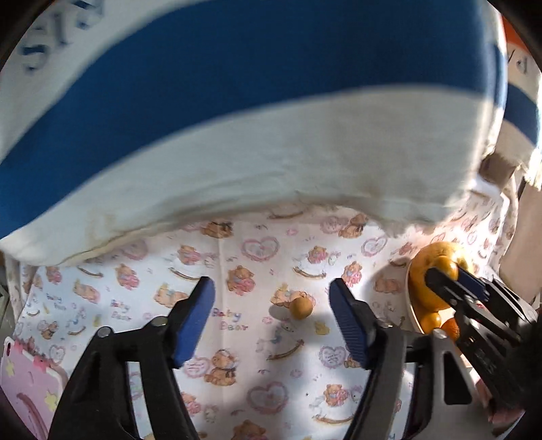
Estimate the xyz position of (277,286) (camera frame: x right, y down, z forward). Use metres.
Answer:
(0.008, 0.066, 0.220)

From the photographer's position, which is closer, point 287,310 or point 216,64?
point 216,64

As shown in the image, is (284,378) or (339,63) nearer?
(339,63)

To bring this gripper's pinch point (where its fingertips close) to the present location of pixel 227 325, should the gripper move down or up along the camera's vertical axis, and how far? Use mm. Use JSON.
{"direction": "down", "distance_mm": 65}

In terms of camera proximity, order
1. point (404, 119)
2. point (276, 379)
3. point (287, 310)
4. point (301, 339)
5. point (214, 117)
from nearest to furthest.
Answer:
1. point (404, 119)
2. point (214, 117)
3. point (276, 379)
4. point (301, 339)
5. point (287, 310)

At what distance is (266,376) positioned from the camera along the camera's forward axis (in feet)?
0.494

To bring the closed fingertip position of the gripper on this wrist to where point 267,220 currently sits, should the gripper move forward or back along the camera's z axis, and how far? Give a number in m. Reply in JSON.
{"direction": "forward", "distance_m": 0.046}

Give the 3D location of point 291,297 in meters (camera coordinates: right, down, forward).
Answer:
(0.023, 0.078, 0.219)

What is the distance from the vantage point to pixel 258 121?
7.4 cm

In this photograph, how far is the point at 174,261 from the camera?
193 millimetres

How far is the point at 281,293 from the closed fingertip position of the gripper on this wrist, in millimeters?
98

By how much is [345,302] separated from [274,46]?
0.114 metres

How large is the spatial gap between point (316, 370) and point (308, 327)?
4.8 cm

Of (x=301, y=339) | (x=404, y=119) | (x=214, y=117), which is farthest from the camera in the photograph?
(x=301, y=339)

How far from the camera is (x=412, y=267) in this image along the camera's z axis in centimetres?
21.3

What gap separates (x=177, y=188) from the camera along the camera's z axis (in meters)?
0.087

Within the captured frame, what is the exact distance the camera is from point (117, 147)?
0.241 ft

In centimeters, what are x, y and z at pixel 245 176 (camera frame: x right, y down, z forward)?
(-1.1, -2.1, 8.7)

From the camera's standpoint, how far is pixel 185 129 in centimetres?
7.5

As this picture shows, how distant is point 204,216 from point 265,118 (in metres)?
0.053

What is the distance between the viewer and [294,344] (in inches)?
7.03

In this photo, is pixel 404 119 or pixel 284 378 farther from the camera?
pixel 284 378

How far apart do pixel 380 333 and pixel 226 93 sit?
4.45 inches

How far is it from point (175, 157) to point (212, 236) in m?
0.109

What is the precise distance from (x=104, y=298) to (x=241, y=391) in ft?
0.632

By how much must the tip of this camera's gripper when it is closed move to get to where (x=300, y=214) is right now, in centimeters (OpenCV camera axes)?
(2.6, -4.5, 4.4)

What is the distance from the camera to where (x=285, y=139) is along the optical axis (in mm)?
76
